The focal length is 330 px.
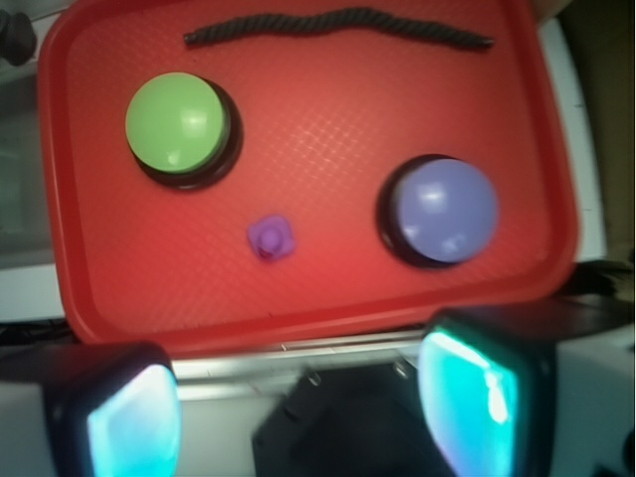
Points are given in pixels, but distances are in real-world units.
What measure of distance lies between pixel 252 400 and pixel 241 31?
0.945ft

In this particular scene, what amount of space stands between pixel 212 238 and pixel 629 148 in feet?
1.119

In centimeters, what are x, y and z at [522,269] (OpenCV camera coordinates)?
(17.5, 2.1, 25.2)

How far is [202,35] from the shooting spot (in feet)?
0.826

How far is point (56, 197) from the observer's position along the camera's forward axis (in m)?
0.241

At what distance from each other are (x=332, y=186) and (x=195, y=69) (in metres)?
0.145

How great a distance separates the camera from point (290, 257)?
25.3 centimetres

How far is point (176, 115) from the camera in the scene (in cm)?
22.4

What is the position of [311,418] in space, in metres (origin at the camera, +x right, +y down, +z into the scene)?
(0.006, 0.115, 0.212)

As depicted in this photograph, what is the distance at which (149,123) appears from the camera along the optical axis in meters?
0.225

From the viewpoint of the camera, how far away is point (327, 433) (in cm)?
20.9

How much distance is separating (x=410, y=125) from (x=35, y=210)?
12.38 inches

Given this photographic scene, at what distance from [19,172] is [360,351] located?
31.4 centimetres

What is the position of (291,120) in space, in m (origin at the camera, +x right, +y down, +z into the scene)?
(-0.008, -0.096, 0.255)

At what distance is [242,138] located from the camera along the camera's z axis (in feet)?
0.827

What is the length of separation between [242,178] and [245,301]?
95 mm

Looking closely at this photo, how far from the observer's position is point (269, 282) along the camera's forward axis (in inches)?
9.92

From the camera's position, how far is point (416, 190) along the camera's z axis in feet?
0.720
